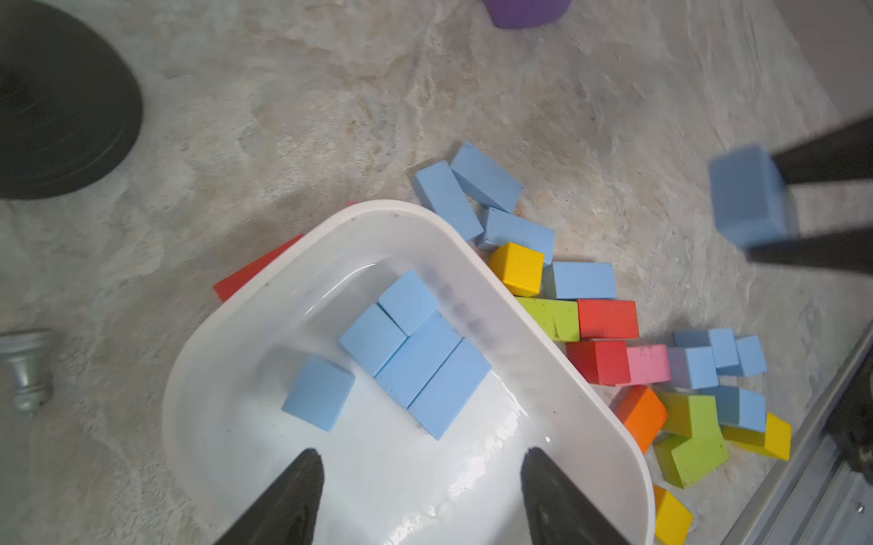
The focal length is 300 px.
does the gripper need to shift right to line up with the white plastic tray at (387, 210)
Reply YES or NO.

NO

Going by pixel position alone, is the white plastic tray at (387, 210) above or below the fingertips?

Above.

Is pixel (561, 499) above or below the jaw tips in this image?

Below.

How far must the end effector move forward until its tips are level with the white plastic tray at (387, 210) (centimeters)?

About 9.6 centimeters.

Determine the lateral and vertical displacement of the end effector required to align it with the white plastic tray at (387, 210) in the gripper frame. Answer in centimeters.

Left 1.9 centimeters, then up 4.9 centimeters.

